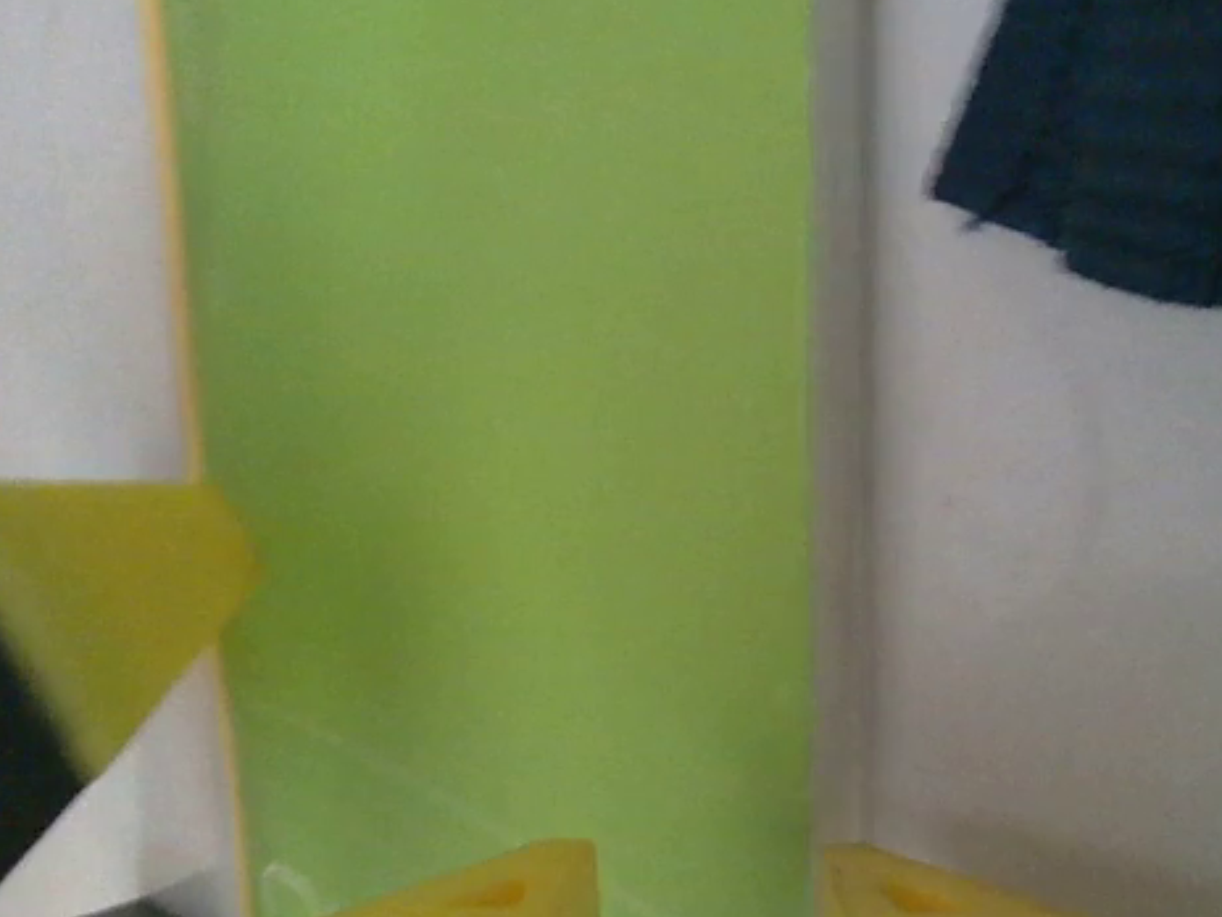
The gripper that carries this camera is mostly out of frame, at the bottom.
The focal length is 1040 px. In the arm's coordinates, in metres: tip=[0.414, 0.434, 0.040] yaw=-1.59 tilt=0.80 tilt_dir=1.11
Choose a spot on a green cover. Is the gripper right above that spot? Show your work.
Green cover: at (496, 125)
Going straight down, the gripper lands at: (807, 839)
Error right in the picture ≈ -0.046 m
Error up in the picture ≈ 0.076 m
Picture right, in the arm's axes = (cos(yaw), sin(yaw)) = (cos(-1.59), sin(-1.59)) = (-0.019, -1.000)
Picture up, in the arm's axes = (-sin(yaw), cos(yaw)) = (1.000, -0.019)
Move = error right × picture right + error up × picture up = -0.046 × (-0.019, -1.000) + 0.076 × (1.000, -0.019) = (0.077, 0.045) m
Goal = tip + move = (0.414, 0.434) + (0.077, 0.045) = (0.491, 0.479) m
Distance to move = √(0.077² + 0.045²) = 0.089 m
Lined up (within 0.02 m)? 0.089 ≥ 0.02, so no
